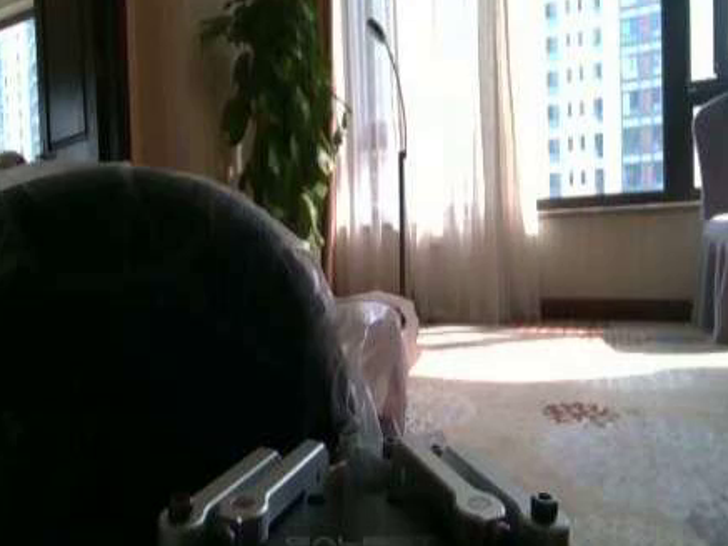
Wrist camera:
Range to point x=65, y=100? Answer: 3.15 metres
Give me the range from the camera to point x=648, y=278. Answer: 3.07 metres
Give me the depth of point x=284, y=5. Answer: 2.87 metres
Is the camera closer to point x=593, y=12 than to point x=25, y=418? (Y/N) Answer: N
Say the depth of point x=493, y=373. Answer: 2.18 metres
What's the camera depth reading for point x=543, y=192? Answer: 3.38 metres
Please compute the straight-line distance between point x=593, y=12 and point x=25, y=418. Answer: 3.56 metres
